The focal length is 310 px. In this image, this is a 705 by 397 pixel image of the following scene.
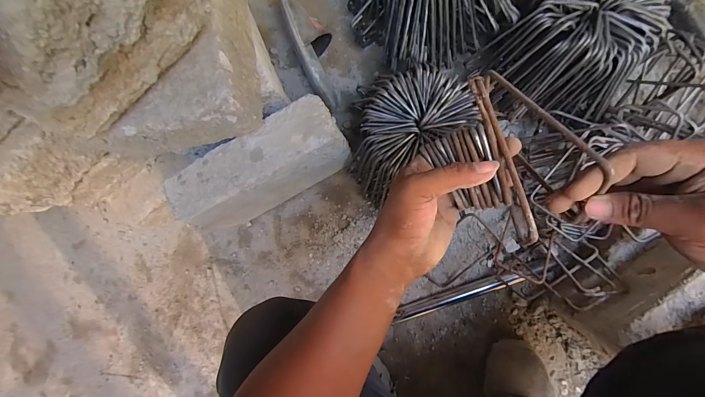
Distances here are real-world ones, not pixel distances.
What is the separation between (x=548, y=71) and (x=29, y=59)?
0.576 meters

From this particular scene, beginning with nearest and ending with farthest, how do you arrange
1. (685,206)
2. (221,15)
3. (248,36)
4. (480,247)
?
(685,206)
(221,15)
(248,36)
(480,247)

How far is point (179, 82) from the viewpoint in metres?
0.347

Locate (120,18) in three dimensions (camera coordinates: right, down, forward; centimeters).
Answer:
(-18.1, -14.0, 24.2)

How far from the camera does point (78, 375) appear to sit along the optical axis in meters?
0.732

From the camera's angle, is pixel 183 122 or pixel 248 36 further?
pixel 248 36

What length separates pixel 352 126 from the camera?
631 millimetres

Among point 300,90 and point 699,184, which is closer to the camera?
point 699,184

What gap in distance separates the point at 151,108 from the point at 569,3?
56.7 centimetres

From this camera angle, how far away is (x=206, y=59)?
0.347m

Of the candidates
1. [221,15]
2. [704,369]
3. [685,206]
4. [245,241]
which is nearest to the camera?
[685,206]

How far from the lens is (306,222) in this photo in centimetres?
62.9

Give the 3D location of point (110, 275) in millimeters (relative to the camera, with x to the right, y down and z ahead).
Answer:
(-547, 174, 702)

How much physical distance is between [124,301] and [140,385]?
0.609 ft

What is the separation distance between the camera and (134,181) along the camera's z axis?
60.9 cm

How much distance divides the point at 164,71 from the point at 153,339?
0.619m

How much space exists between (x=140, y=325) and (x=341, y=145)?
0.634m

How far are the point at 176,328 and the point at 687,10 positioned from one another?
1098 millimetres

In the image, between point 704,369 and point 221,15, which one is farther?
point 221,15

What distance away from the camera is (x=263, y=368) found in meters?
0.248

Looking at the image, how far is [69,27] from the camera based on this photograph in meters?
0.219

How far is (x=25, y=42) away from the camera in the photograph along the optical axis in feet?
0.690

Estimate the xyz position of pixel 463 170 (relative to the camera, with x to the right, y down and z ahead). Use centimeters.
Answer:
(8.0, -2.0, 22.3)
